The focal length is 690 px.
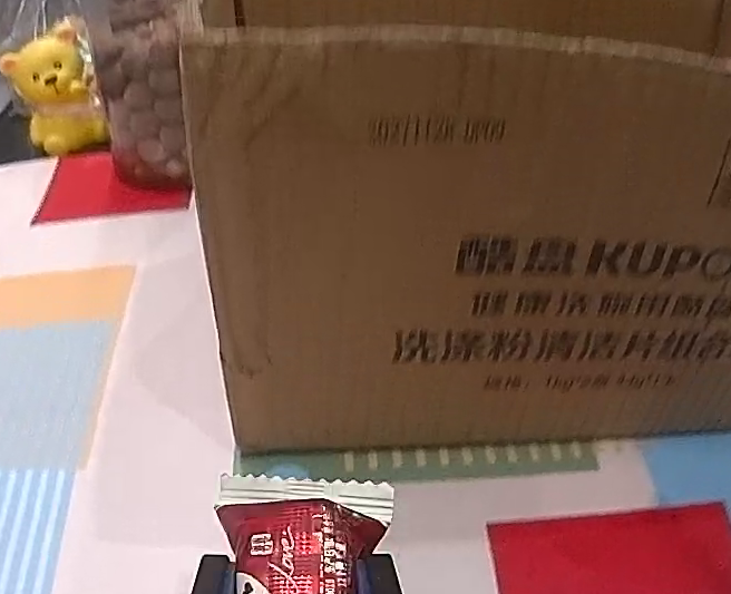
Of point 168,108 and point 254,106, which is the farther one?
point 168,108

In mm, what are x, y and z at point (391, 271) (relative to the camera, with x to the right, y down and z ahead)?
(7, -7, 186)

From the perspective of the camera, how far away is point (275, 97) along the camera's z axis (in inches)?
5.93

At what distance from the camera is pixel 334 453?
0.788ft

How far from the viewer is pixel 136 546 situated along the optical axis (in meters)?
0.208

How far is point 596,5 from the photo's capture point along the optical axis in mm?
278

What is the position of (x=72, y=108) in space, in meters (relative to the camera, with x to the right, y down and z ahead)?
(-0.193, -0.133, 0.423)

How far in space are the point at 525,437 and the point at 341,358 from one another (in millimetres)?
81

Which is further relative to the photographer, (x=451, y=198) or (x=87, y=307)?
(x=87, y=307)

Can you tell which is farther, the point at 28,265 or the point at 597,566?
the point at 28,265

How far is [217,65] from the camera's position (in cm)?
14.4

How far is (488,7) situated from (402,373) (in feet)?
0.555

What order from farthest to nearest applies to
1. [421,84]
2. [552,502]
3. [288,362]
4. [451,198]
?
[552,502] > [288,362] > [451,198] > [421,84]

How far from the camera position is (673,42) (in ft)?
0.945

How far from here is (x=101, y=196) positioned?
0.386 metres

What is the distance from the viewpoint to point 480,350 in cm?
20.9

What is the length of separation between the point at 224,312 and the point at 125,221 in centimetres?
19.9

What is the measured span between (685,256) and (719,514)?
104 millimetres

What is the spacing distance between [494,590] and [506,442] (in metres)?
0.058

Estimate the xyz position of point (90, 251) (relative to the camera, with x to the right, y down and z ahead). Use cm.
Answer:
(-14.3, -2.7, 34.1)

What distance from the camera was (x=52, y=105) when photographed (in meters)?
0.418

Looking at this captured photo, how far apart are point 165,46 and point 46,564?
260 mm

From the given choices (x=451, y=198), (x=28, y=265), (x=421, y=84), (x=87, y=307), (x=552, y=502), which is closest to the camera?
(x=421, y=84)
